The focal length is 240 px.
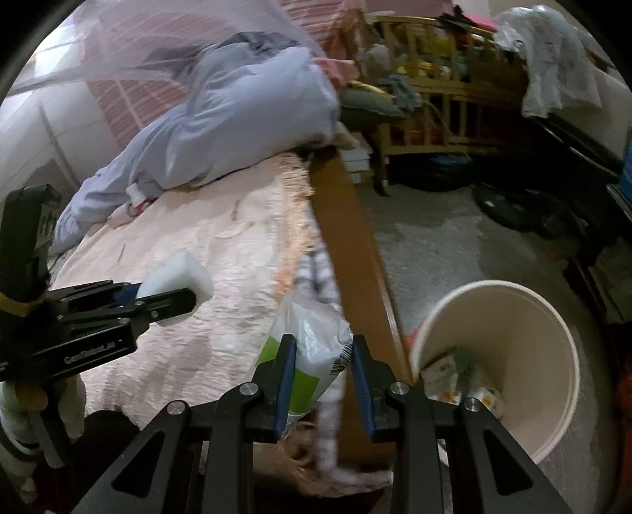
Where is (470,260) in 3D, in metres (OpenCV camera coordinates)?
(0.551, -0.071, 0.754)

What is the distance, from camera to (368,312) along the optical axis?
0.705 feet

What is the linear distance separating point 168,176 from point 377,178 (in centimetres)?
88.7

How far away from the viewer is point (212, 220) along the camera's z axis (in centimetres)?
38.8

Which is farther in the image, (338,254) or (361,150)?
(361,150)

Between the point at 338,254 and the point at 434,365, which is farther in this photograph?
the point at 434,365

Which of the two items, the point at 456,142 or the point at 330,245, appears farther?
the point at 456,142

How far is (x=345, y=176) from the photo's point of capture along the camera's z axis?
37.5 cm

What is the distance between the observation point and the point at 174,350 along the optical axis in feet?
0.72

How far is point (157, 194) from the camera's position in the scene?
54.7 cm

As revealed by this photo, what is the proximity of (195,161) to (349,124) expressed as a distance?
12.49 inches

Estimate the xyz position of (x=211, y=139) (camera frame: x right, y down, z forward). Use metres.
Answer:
(-0.185, -0.246, 0.346)

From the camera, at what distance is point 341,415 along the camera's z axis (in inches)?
6.26

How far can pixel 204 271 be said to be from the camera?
0.543ft

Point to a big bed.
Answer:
(189, 245)

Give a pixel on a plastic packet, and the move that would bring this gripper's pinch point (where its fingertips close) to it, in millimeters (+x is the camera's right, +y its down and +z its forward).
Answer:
(304, 347), offset (-7, -5, -18)

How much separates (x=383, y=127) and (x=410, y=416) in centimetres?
102.7

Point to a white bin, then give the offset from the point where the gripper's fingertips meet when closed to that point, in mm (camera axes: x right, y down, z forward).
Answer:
(525, 316), offset (323, 21, 146)

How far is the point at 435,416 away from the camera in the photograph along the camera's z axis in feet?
0.21

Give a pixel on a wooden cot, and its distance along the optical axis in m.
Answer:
(431,115), 0.754 m

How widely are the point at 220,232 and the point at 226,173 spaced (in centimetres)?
15.9
